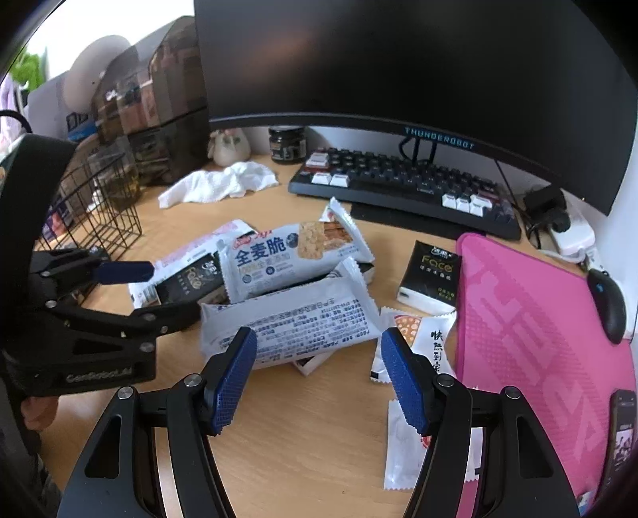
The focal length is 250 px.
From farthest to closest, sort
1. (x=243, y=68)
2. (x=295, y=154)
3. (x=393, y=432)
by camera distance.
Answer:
(x=295, y=154) → (x=243, y=68) → (x=393, y=432)

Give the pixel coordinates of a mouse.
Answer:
(606, 303)

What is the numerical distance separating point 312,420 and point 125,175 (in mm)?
444

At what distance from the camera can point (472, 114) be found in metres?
0.162

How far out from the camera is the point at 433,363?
0.137 m

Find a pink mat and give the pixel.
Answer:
(538, 339)

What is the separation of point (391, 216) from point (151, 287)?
26.1 centimetres

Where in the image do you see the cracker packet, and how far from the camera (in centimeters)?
(287, 255), 16.6 centimeters

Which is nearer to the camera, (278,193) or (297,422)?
(297,422)

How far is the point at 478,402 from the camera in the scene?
6.3 centimetres

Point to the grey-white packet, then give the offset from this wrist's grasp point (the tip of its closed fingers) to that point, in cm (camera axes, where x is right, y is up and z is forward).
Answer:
(291, 319), offset (-1.5, 0.9, 0.1)

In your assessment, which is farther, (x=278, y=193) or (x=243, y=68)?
(x=278, y=193)

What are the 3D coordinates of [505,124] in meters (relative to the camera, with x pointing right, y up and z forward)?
(0.178, 0.137, 0.152)

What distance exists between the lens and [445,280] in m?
0.178

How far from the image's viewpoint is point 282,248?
0.548 feet

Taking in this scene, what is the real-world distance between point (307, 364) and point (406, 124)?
0.735 feet

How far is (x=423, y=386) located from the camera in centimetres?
7.1

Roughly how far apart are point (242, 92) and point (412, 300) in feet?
0.900

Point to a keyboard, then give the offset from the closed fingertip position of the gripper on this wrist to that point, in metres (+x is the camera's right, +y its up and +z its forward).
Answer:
(399, 187), offset (0.096, 0.133, 0.144)

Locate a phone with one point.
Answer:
(620, 430)

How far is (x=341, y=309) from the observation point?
0.138m

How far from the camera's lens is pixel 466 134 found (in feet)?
0.587

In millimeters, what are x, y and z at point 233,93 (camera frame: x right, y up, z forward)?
(-98, 200, 218)
